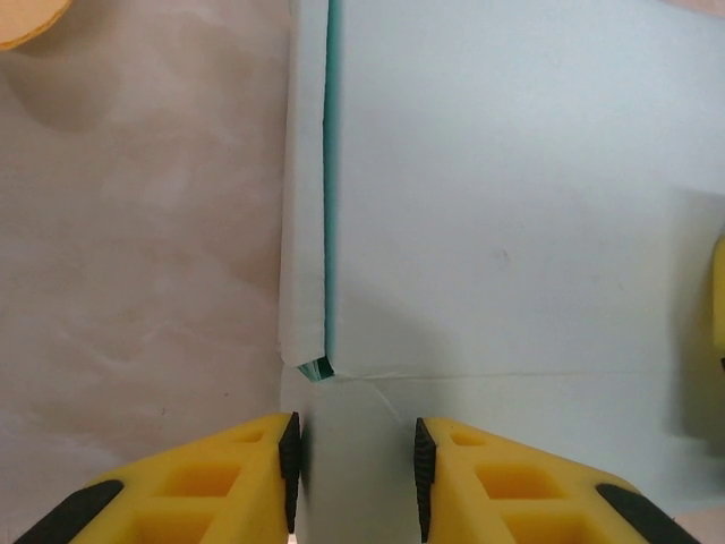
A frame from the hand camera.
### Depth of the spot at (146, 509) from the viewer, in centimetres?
It's 5.7 centimetres away.

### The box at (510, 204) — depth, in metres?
Estimated at 0.104 metres.

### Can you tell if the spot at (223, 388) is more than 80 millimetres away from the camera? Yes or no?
Yes

